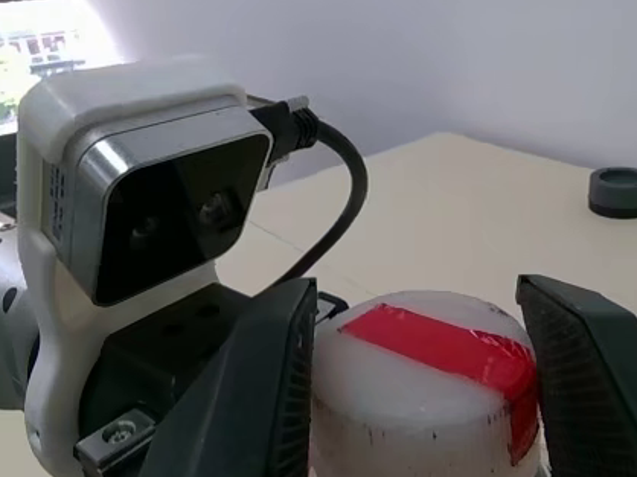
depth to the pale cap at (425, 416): 8.0 cm
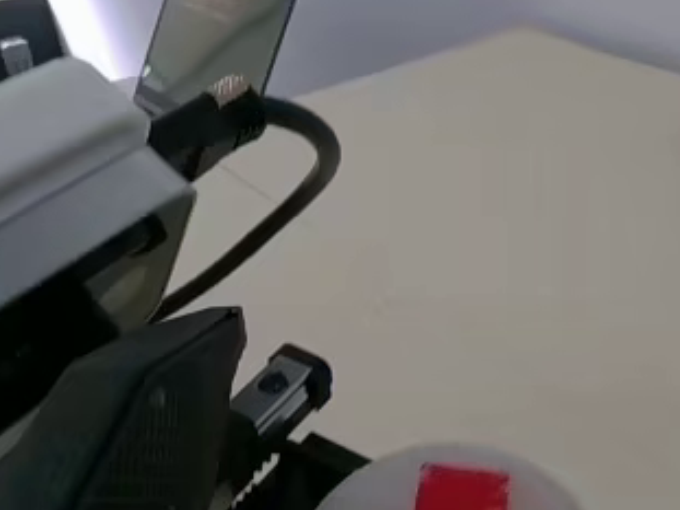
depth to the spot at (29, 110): 12.6 cm
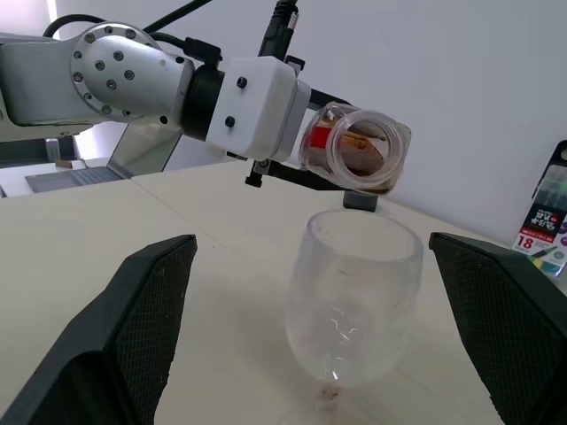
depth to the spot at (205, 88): 21.1 cm
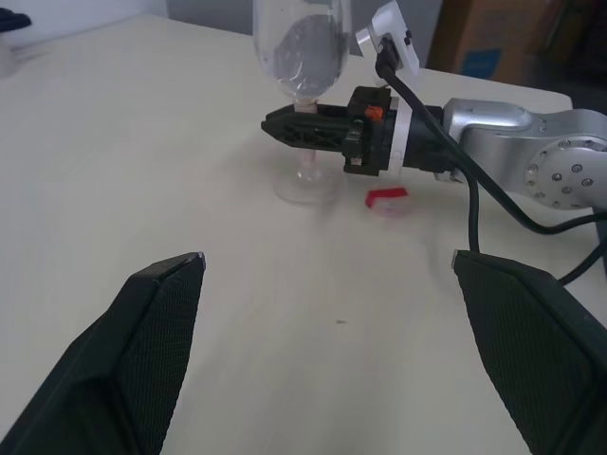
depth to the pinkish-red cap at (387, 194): 34.0 cm
